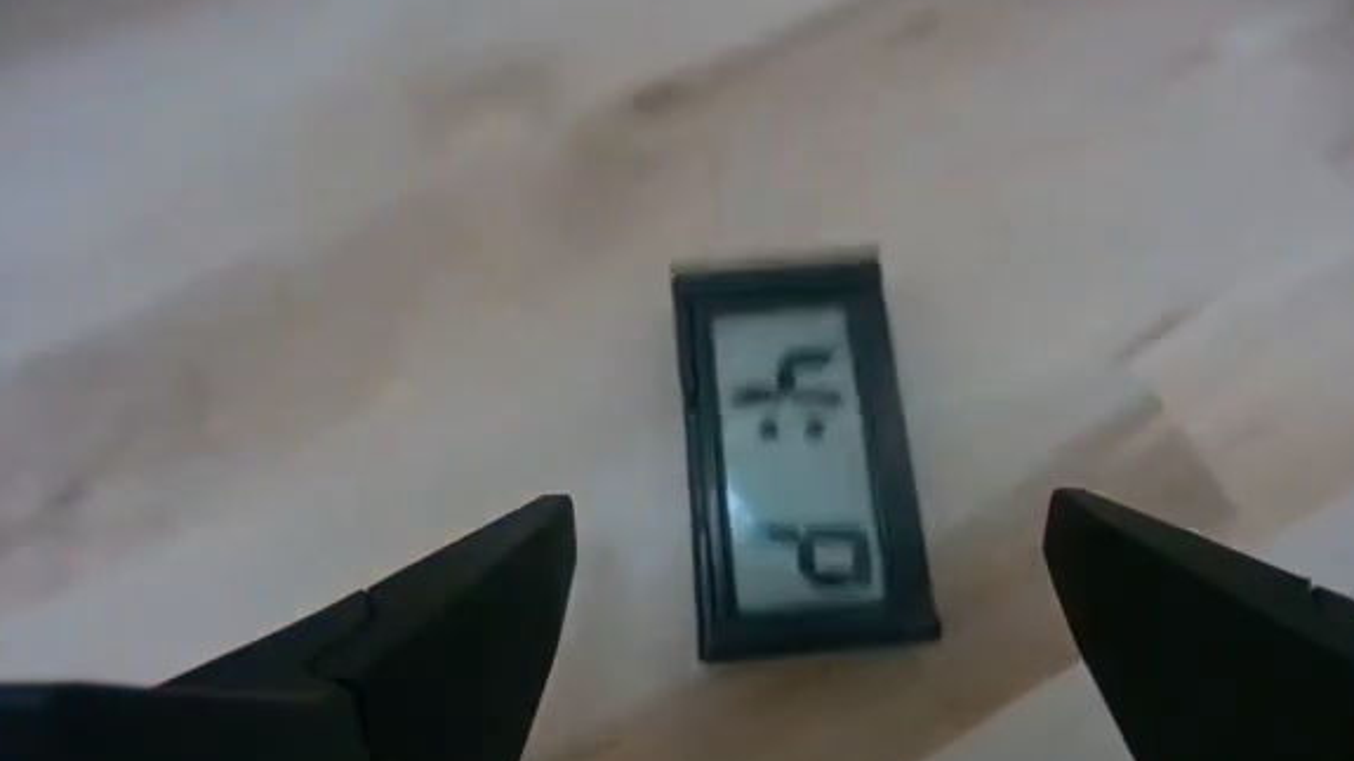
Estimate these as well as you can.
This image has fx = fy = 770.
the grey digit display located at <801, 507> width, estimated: 2.0 centimetres.
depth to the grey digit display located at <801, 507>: 10.9 centimetres.
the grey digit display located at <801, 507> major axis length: 4.4 centimetres.
